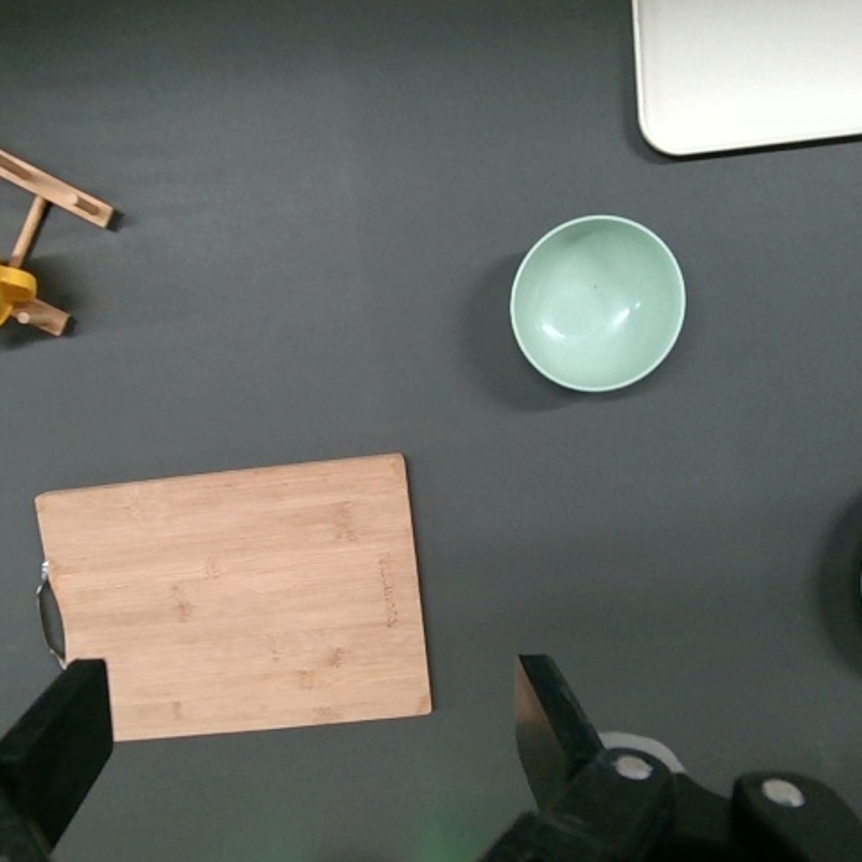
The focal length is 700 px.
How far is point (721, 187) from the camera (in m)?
0.57
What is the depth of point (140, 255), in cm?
59.9
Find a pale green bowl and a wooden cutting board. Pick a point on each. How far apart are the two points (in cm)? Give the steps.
Pale green bowl: pixel (598, 286), depth ≈ 57.4 cm
Wooden cutting board: pixel (248, 600), depth ≈ 62.3 cm
Difference in the image plane ≈ 40.2 cm
Depth difference = 62.3 - 57.4 = 4.9 cm
Straight-line distance = sqrt(difference in the image plane^2 + depth difference^2) = sqrt(40.2^2 + 4.9^2) = 40.5 cm
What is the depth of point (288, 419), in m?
0.61
